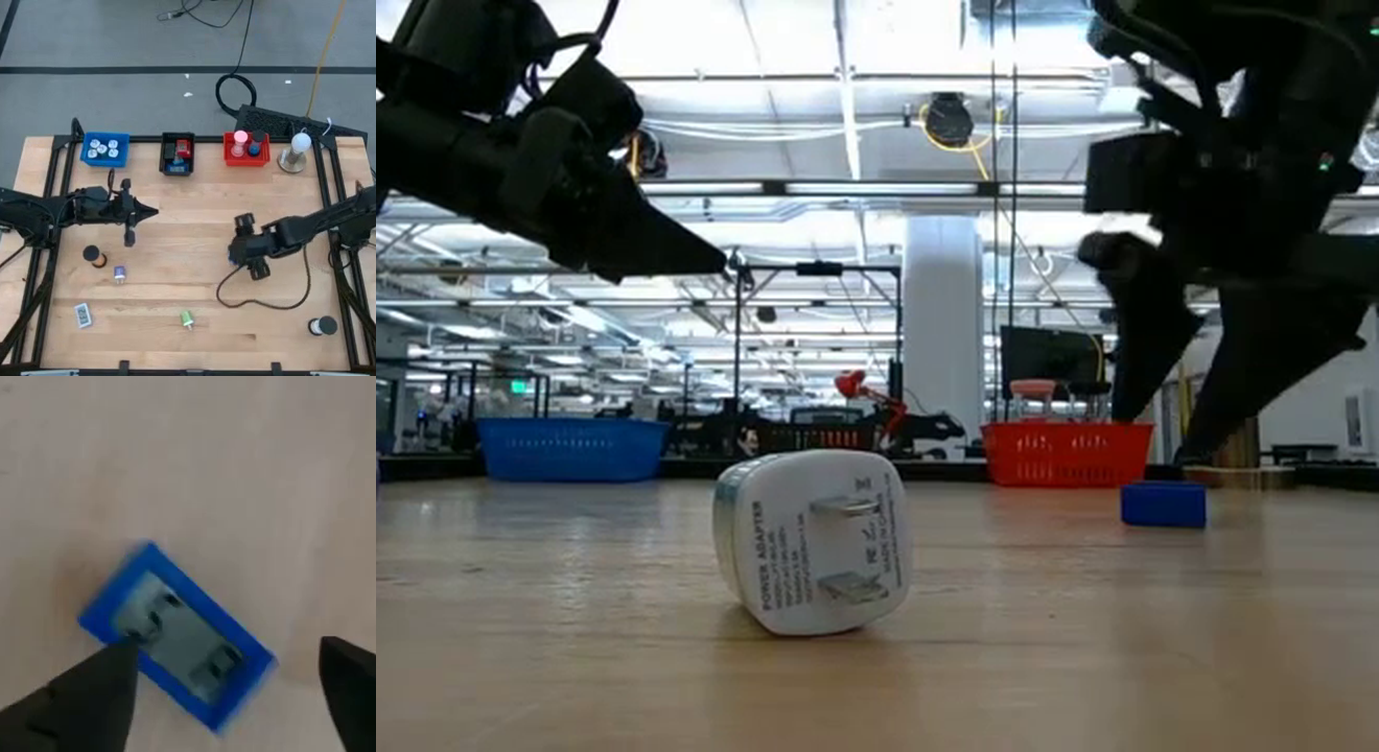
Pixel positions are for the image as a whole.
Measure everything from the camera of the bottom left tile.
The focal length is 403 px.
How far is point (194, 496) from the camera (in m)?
0.15
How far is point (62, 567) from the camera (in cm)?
13.6
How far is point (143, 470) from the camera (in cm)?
14.3
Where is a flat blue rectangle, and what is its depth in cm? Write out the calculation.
Position in the image: (176, 636)
Edge pixels: (110, 578), (251, 694)
Span in the image = sqrt((251 - 110)^2 + (694 - 578)^2) = 183 px
Real span ≈ 6.3 cm
Distance = focal length * real span / span in the image = 403 * 6.3 / 183 = 13.9 cm
